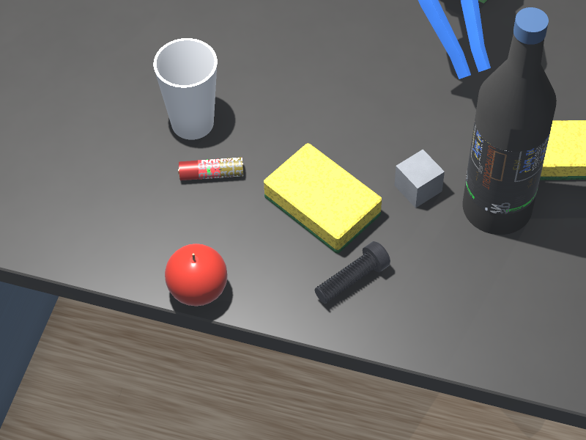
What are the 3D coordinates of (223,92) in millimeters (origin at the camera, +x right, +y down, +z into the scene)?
(-80, -147, 1642)

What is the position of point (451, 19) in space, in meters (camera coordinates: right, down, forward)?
(0.189, -0.238, 1.698)

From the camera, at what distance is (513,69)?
4.395 ft

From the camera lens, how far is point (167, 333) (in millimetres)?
2384

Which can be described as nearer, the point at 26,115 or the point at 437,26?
the point at 437,26

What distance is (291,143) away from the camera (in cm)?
160.0

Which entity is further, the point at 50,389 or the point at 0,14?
the point at 50,389

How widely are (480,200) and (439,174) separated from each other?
0.06 metres

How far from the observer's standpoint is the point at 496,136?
4.569 ft

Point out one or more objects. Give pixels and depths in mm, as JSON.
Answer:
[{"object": "bottle", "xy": [510, 133], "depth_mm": 1380}, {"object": "cup", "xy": [187, 100], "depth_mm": 1533}]

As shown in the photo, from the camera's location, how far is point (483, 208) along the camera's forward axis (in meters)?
1.50

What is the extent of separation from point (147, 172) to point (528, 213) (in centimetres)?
41.9

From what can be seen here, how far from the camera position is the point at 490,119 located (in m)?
1.38

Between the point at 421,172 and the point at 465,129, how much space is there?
0.11 metres

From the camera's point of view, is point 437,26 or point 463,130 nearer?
point 437,26

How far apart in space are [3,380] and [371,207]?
3.131 feet

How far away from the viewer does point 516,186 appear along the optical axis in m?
1.45

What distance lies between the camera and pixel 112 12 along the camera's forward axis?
1.71 m
